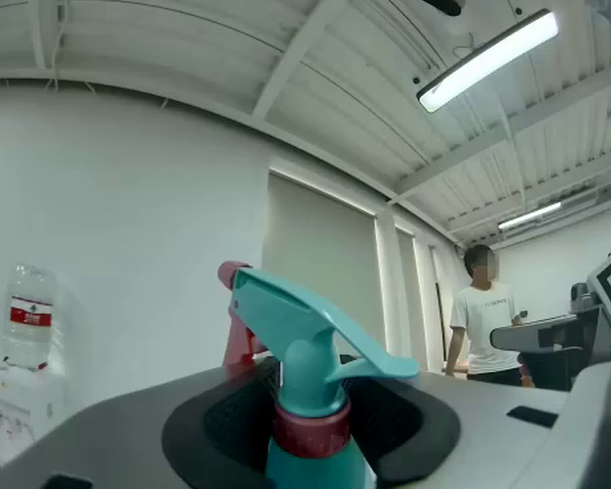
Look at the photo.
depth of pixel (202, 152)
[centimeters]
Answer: About 134.5 centimeters.
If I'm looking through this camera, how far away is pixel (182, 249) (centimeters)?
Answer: About 106.4 centimeters.
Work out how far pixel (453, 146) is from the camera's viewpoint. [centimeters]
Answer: About 182.9 centimeters.
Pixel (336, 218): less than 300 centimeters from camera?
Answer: Yes.
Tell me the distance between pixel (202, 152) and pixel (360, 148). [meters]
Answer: About 1.533 meters.
